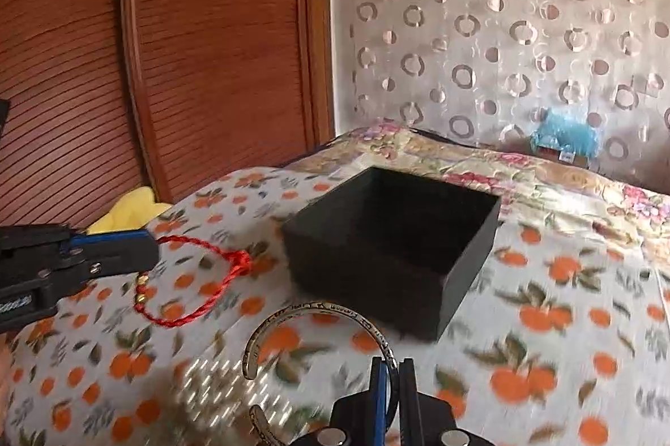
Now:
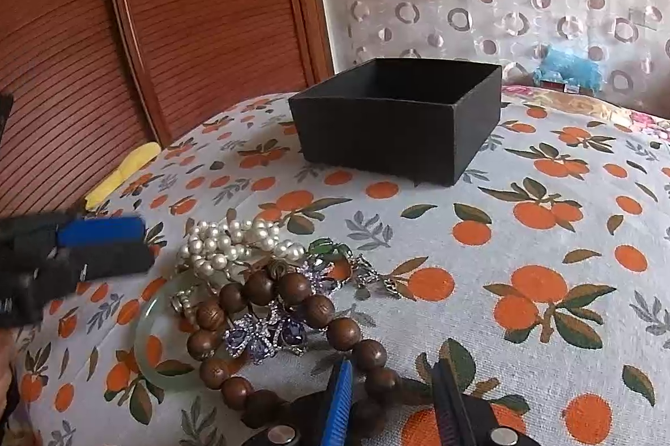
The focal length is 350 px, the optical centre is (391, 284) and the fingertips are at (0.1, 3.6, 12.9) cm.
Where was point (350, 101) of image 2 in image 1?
[342, 248]
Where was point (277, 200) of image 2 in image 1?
[265, 334]
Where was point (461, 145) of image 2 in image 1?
[448, 308]
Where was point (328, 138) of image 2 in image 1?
[317, 275]
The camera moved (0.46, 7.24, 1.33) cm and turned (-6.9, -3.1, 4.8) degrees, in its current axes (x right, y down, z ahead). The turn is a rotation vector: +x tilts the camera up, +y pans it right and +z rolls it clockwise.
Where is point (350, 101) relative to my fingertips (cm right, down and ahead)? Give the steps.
Same point in image 1: (342, 248)
Lens distortion: too large to triangulate
Depth ≈ 20.2 cm
Right of the camera ≈ -2.6 cm
Down from the camera ≈ -11.8 cm
From the fingertips = (right, down, depth) - fingertips = (-2.6, -11.8, 20.2) - (0.1, 3.6, 12.9) = (-2.7, -15.4, 7.3) cm
If I closed now, would that point be between the fingertips? no
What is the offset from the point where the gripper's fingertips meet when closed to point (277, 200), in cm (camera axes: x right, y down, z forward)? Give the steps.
Same point in image 1: (265, 334)
Lens distortion: too large to triangulate
Depth ≈ 23.3 cm
Right of the camera ≈ -8.1 cm
Down from the camera ≈ -6.0 cm
From the fingertips = (right, down, depth) - fingertips = (-8.1, -6.0, 23.3) - (0.1, 3.6, 12.9) = (-8.2, -9.6, 10.4) cm
If I closed now, would that point be between the fingertips? no
